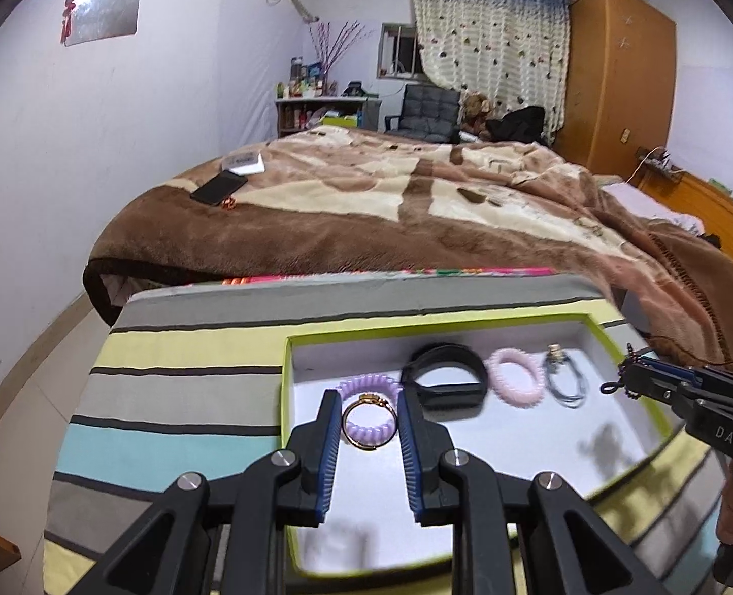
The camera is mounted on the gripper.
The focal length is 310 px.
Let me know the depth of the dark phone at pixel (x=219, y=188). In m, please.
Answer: 0.658 m
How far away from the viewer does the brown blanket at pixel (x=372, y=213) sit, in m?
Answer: 0.627 m
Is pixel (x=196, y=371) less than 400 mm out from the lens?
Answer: yes
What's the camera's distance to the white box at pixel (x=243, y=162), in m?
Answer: 0.764 m
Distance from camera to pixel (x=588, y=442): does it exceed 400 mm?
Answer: no
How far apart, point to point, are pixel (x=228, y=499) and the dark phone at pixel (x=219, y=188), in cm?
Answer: 74.7 cm
